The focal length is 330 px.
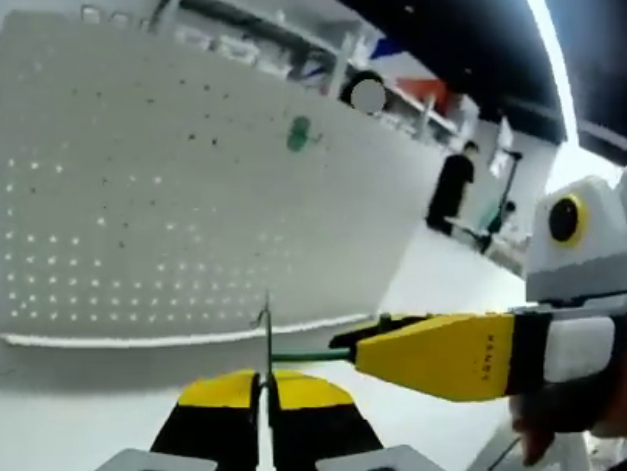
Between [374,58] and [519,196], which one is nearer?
[374,58]

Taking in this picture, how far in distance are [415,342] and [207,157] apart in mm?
300

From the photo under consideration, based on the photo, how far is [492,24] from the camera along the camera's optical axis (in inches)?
97.20

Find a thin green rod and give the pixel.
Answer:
[300,356]

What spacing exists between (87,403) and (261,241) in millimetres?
298

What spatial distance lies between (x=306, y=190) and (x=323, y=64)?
3081 mm

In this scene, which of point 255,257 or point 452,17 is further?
point 452,17

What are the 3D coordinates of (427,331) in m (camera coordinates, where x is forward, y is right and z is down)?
(0.090, 0.034, 0.028)

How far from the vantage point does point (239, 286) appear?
1.451ft

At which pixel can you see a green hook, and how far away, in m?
(298, 134), 0.386 m

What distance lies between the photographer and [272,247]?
0.446 metres

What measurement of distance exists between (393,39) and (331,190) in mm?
3961

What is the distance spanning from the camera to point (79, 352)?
1.045 feet

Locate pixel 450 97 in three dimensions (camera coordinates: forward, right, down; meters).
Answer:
(4.422, 2.174, -2.030)

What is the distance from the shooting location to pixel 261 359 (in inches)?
18.25

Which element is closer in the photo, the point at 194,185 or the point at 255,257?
the point at 194,185

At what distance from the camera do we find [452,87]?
442.2 cm

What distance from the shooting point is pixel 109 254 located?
1.005ft

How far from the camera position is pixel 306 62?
9.848 feet

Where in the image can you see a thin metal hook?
(266,336)

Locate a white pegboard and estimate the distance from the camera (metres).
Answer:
[160, 209], 0.323 metres
